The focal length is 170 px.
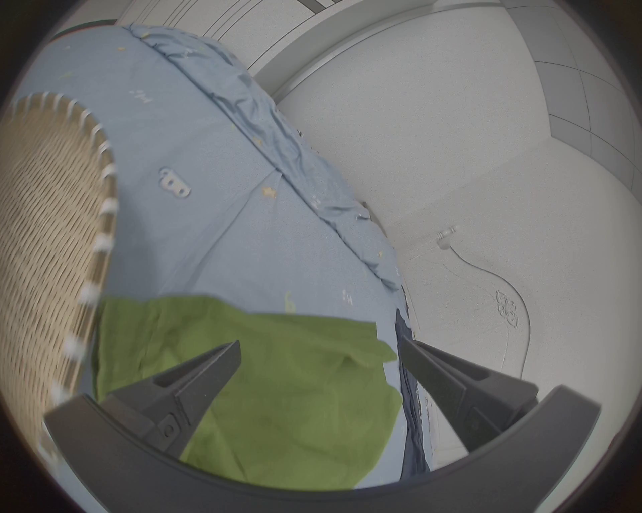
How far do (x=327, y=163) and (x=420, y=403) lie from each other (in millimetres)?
1087

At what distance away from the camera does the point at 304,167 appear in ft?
1.53

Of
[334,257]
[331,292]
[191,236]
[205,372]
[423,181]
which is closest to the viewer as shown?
[205,372]

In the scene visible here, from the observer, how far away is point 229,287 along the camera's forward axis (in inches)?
7.36

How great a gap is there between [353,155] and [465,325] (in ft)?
4.69

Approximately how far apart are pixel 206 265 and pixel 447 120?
1.81 meters

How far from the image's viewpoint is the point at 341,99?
3.302 feet

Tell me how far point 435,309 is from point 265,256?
105.3 cm

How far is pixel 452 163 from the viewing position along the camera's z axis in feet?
4.00

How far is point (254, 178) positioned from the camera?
12.62 inches

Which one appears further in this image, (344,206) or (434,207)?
(434,207)

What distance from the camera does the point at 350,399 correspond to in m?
0.24

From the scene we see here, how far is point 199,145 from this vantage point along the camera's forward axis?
0.23 m

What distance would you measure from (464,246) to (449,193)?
2.447 feet

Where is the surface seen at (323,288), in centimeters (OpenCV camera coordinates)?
(0.6, 6.5, 35.3)

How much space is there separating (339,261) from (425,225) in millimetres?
1270

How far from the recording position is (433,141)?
113.2 centimetres

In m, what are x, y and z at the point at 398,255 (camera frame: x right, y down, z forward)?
(0.626, -0.008, 1.337)

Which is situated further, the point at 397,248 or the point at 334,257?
the point at 397,248

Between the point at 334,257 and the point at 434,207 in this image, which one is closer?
the point at 334,257

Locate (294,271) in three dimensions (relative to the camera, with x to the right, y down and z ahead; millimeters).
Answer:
(-46, 26, 301)

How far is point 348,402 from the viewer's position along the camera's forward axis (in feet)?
0.75

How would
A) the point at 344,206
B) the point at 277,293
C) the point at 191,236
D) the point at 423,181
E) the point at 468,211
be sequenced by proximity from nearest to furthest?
the point at 191,236 < the point at 277,293 < the point at 344,206 < the point at 468,211 < the point at 423,181
